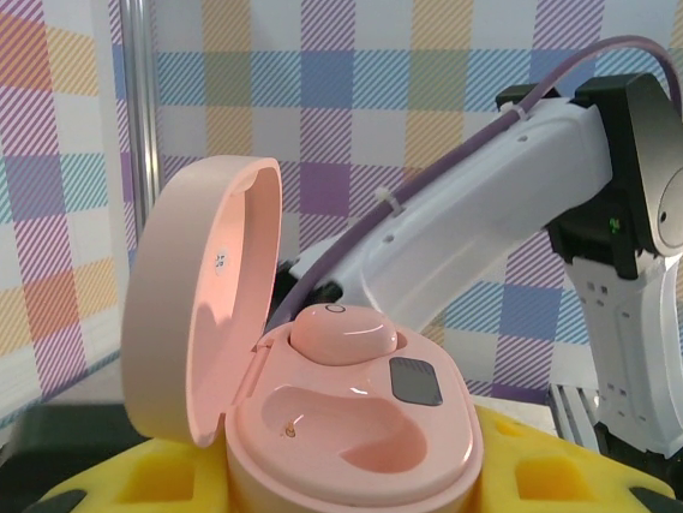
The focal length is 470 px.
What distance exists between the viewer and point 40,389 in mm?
702

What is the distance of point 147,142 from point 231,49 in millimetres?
220

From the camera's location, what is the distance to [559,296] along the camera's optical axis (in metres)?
0.73

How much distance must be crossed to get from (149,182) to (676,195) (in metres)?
0.80

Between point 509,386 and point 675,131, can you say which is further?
point 509,386

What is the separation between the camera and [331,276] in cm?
21.2

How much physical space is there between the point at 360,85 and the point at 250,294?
0.70 meters

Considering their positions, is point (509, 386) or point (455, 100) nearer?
point (455, 100)

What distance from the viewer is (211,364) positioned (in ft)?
0.27

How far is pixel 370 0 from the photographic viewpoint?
71.5 centimetres

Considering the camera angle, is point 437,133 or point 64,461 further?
point 437,133

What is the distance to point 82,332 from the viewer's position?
2.544 ft

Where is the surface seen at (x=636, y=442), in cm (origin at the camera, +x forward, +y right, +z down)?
(39.6, 25.5, 16.0)

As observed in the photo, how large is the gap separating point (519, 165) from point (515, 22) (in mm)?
545

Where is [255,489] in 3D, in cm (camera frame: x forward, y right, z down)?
(6.0, -1.1, 3.0)

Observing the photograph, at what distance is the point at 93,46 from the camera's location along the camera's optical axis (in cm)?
74.3

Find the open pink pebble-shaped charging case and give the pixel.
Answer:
[352,453]

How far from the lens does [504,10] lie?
26.28 inches
